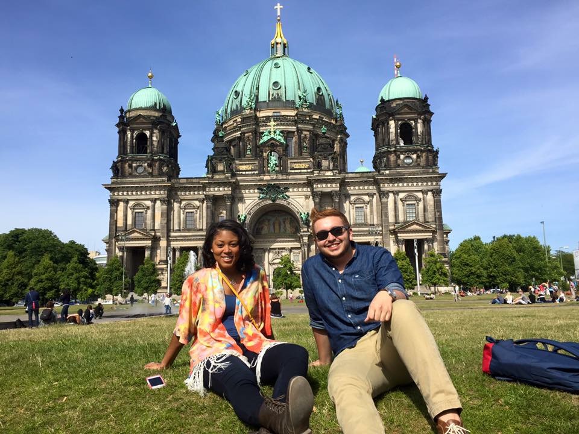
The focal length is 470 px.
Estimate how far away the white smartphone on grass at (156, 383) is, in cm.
537.1
